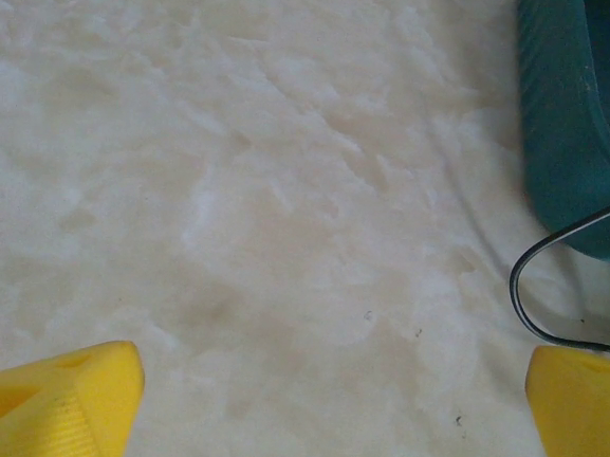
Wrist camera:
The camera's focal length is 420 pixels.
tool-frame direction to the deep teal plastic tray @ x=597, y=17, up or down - up
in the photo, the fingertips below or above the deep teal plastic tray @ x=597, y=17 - below
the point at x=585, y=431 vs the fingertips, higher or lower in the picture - lower
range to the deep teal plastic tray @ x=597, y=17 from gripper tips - 31.8 centimetres
